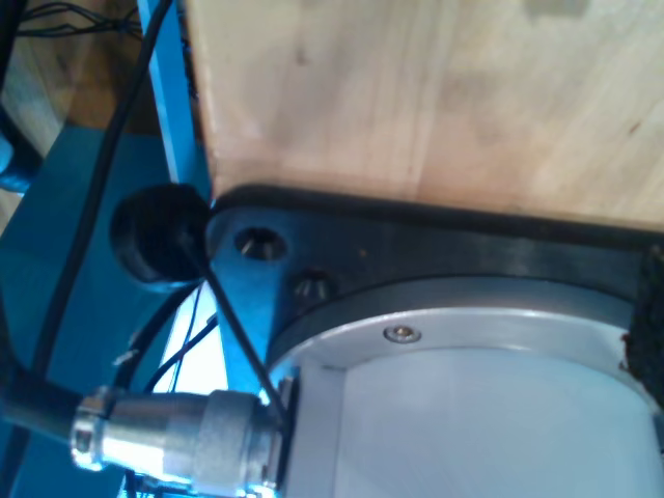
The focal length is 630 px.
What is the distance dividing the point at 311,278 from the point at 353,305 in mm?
11

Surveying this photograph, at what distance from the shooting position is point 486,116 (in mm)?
104

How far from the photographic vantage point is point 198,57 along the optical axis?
4.04 inches

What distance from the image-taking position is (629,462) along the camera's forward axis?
13.1 cm

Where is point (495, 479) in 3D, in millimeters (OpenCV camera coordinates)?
(32, 44, 123)

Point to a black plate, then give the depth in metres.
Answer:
(436,244), 0.122 metres

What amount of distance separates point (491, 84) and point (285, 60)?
1.28 inches

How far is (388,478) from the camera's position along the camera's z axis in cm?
12.8

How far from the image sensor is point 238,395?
0.148 m

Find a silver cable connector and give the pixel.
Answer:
(177, 437)

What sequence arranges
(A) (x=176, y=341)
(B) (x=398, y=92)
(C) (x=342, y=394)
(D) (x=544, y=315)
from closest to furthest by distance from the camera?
(B) (x=398, y=92)
(D) (x=544, y=315)
(C) (x=342, y=394)
(A) (x=176, y=341)

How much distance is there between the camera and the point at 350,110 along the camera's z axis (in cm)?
10.7

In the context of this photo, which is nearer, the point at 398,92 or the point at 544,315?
the point at 398,92

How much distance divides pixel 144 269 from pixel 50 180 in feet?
2.974

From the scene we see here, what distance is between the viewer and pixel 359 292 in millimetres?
136

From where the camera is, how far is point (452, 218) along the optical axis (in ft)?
0.395

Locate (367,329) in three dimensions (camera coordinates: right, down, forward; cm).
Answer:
(0.8, 1.6, 13.3)

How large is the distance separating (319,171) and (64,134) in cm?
98.8
